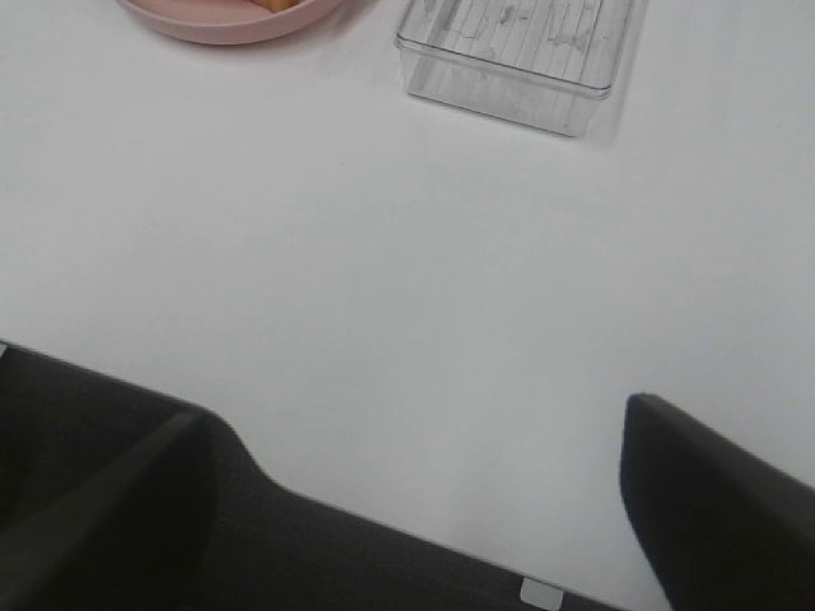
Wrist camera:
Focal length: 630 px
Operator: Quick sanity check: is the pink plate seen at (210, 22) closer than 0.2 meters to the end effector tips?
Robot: No.
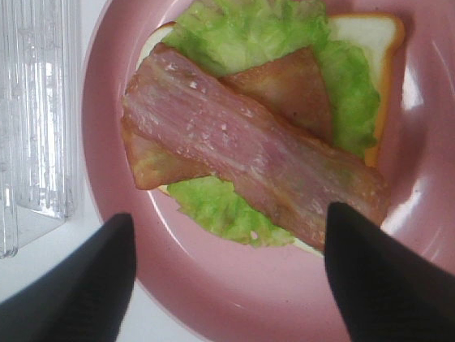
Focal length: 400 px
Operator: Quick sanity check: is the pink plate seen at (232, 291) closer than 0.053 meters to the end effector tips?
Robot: No.
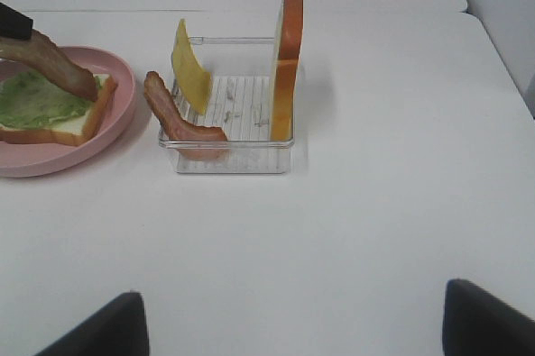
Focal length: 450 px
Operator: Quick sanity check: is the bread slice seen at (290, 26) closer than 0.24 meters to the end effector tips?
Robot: No.
